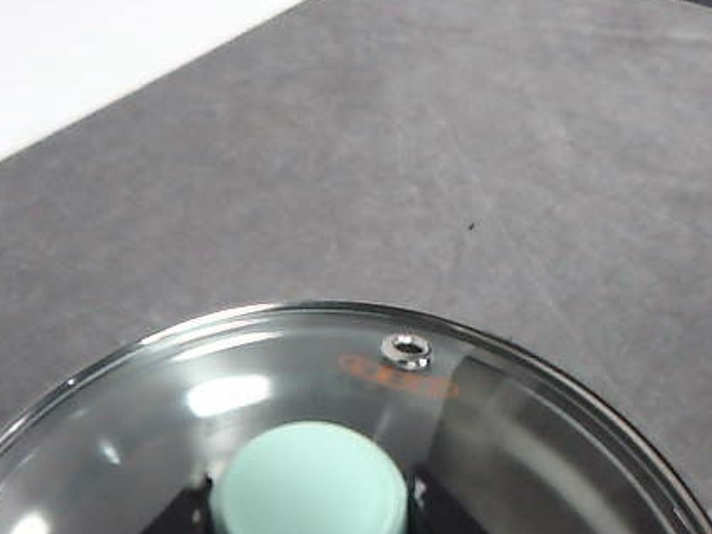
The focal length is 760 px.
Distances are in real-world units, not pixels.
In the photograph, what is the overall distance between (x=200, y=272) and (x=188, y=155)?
0.393ft

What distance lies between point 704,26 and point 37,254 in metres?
0.546

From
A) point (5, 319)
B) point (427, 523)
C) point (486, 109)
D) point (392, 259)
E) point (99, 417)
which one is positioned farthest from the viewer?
point (486, 109)

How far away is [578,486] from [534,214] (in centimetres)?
31.4

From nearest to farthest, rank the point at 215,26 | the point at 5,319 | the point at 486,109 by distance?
the point at 5,319
the point at 486,109
the point at 215,26

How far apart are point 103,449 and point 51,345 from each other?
0.765ft

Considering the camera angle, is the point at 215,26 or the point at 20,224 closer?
the point at 20,224

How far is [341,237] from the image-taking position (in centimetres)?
45.4

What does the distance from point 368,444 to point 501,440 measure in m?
0.076

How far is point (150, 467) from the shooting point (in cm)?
17.4

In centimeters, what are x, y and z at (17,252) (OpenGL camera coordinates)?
(-19.8, 0.9, -43.9)

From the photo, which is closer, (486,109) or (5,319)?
(5,319)

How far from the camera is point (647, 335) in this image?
1.307 feet

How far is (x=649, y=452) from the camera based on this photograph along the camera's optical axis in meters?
0.169

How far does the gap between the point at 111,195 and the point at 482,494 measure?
36.7 cm

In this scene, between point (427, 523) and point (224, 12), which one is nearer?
point (427, 523)

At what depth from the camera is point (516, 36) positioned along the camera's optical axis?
644 mm

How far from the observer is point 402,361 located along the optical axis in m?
0.192

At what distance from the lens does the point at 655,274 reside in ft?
1.419

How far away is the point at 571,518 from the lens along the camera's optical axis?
173 millimetres

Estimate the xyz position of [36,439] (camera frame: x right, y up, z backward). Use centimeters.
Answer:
(-7.3, -3.9, -16.8)

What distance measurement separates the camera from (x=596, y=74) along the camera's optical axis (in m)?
0.597

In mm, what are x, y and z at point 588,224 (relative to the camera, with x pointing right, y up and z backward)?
(138, 25, -466)
